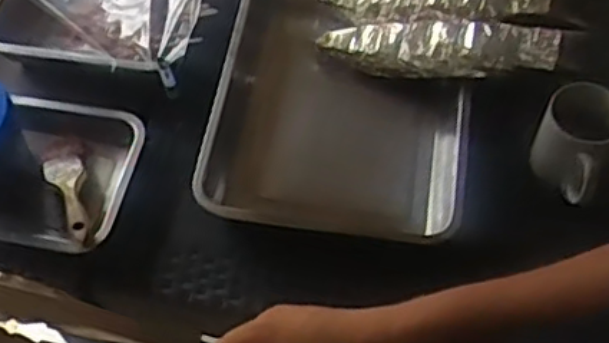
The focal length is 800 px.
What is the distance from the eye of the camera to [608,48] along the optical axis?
3.006ft

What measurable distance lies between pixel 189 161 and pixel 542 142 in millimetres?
401

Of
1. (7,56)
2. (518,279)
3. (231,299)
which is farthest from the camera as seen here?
(7,56)

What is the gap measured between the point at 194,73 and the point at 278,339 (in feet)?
1.669

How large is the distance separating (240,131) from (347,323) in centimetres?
56.0

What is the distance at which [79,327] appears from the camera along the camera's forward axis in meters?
0.496

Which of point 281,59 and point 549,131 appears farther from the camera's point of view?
point 281,59

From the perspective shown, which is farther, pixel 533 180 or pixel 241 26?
pixel 241 26

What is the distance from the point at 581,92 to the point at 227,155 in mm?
437

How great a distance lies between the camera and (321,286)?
89.7 centimetres

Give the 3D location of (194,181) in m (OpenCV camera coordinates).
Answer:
(-0.125, 0.011, 0.904)

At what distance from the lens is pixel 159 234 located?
0.916 metres

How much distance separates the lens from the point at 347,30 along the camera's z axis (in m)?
1.038

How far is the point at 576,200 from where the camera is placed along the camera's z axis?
907 mm

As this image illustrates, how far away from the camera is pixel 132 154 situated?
3.120 feet

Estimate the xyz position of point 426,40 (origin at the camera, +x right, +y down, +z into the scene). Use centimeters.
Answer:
(14.8, -15.8, 98.9)

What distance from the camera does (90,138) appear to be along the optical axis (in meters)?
0.967

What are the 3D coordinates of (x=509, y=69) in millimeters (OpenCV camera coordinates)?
(239, -119, 955)

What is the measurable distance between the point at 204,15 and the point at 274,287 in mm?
352

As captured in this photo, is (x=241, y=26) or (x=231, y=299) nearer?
(x=231, y=299)

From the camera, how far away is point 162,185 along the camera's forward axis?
37.03 inches

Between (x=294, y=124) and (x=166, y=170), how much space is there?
0.193 metres

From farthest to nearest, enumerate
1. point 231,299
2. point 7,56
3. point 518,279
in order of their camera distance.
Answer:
point 7,56
point 231,299
point 518,279
